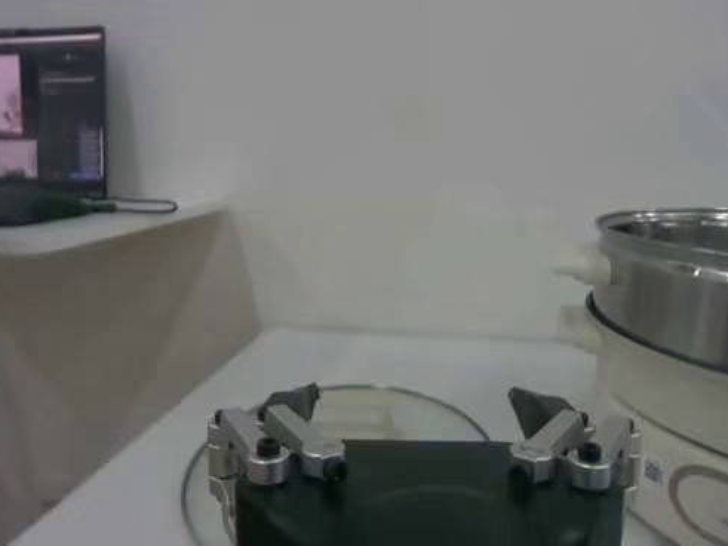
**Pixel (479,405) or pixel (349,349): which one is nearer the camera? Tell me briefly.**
Going with pixel (479,405).

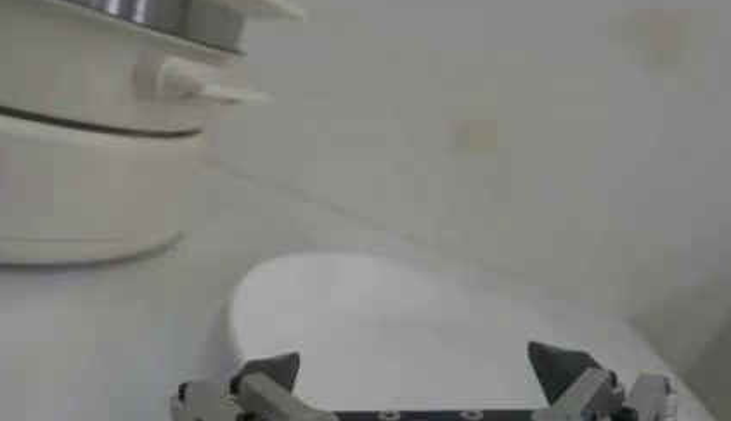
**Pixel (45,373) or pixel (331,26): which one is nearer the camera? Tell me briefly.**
Going with pixel (45,373).

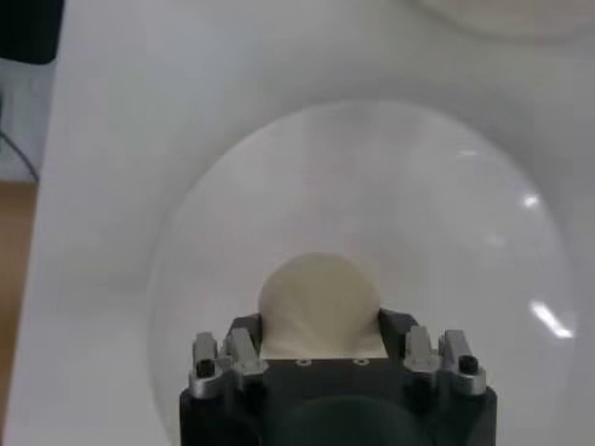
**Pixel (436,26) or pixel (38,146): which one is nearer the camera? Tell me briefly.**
Going with pixel (436,26).

